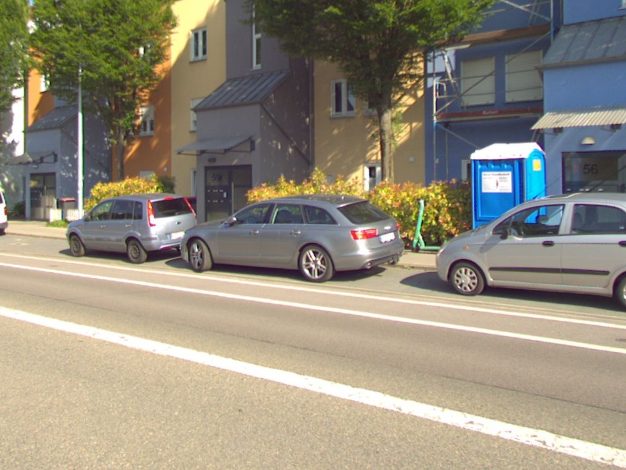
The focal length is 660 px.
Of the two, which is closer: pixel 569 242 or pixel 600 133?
pixel 569 242

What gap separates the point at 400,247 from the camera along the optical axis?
12.1m

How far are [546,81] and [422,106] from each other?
4970 mm

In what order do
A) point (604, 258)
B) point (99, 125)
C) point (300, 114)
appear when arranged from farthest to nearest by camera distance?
1. point (99, 125)
2. point (300, 114)
3. point (604, 258)

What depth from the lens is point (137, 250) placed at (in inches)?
582

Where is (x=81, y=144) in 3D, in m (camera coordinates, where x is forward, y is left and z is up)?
(22.27, 8.18, 3.08)

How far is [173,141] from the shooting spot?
25871 millimetres

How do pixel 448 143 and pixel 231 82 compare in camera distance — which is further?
pixel 231 82

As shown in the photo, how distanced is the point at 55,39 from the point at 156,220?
1040 cm

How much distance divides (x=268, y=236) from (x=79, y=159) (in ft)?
58.4

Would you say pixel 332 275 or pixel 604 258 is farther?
pixel 332 275

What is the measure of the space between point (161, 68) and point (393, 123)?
1242 cm

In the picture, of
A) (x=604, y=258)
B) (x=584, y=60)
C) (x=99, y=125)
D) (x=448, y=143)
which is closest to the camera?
(x=604, y=258)

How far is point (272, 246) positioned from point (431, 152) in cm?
849

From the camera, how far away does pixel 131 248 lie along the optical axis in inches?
586

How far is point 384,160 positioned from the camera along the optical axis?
17.5 meters

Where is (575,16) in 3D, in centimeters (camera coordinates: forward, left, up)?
(1565, -612, 499)

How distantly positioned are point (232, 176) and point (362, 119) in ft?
14.7

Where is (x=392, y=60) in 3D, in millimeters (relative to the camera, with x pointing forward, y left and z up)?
(15982, -1934, 4133)

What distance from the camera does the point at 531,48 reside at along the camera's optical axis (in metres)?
17.2

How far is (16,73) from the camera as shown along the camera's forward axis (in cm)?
2861

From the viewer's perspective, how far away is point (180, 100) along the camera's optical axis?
25.5 metres

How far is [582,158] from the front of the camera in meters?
14.5
